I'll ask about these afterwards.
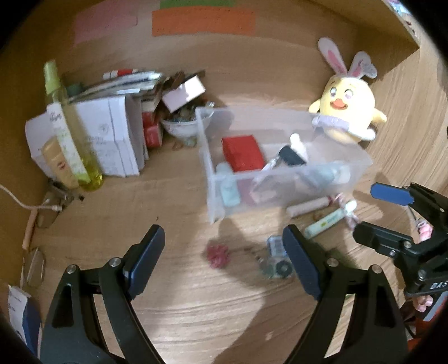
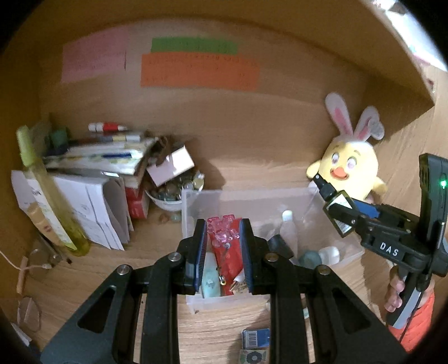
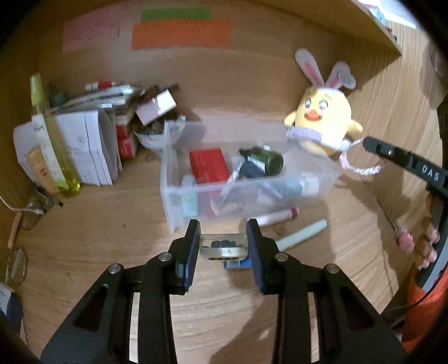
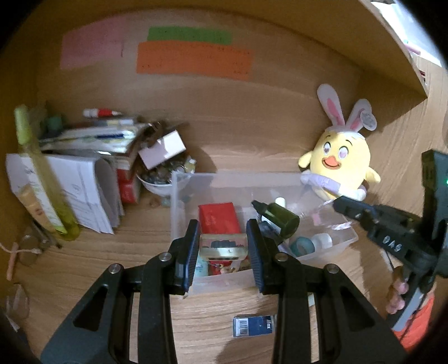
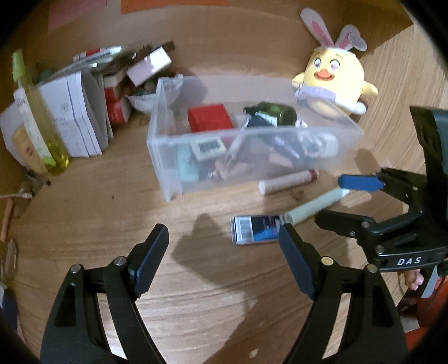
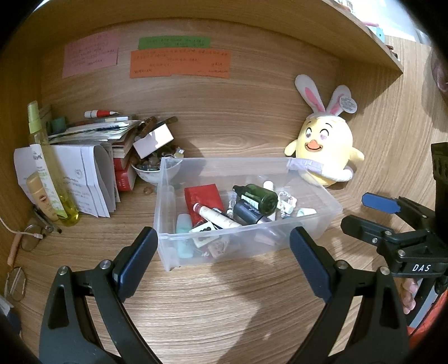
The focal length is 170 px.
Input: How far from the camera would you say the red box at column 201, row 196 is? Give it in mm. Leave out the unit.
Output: 281
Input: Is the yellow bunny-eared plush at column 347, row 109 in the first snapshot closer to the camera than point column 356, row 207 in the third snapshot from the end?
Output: No
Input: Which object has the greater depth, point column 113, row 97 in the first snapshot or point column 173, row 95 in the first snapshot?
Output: point column 173, row 95 in the first snapshot
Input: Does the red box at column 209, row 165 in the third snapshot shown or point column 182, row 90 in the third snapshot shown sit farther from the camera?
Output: point column 182, row 90 in the third snapshot shown
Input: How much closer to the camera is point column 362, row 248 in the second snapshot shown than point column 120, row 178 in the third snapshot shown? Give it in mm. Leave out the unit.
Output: 84
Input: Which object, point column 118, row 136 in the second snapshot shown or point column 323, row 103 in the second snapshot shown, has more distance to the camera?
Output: point column 323, row 103 in the second snapshot shown
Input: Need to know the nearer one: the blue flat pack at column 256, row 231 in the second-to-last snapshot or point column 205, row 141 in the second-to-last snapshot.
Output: point column 205, row 141 in the second-to-last snapshot
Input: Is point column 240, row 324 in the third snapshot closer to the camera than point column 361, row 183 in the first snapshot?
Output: Yes
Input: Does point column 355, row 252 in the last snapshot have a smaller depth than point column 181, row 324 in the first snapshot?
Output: No
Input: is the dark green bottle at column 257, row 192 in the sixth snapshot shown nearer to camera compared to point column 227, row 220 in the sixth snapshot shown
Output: No
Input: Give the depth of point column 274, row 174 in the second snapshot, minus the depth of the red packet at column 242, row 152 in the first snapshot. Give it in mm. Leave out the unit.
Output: 148
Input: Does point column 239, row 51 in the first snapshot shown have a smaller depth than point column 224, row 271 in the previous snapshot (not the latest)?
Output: No
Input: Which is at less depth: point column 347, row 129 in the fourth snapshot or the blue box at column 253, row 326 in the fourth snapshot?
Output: blue box at column 253, row 326 in the fourth snapshot
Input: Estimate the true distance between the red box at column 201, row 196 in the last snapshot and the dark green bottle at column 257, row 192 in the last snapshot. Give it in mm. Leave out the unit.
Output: 91
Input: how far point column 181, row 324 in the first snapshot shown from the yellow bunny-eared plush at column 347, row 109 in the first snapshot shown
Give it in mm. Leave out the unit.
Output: 465
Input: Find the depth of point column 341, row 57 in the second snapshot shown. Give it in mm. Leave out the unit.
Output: 237
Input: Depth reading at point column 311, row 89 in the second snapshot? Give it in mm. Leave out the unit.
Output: 294
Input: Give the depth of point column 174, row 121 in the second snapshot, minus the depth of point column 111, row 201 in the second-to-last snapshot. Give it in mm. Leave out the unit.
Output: 126
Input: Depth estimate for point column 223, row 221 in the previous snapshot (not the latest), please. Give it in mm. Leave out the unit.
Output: 163
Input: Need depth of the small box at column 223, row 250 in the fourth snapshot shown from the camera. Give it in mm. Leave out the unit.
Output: 114
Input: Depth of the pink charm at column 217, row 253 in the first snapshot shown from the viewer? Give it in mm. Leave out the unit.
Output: 174
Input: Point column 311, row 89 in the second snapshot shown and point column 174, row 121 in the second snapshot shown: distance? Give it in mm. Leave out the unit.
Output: 289
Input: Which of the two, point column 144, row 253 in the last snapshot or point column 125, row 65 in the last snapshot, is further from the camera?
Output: point column 125, row 65 in the last snapshot
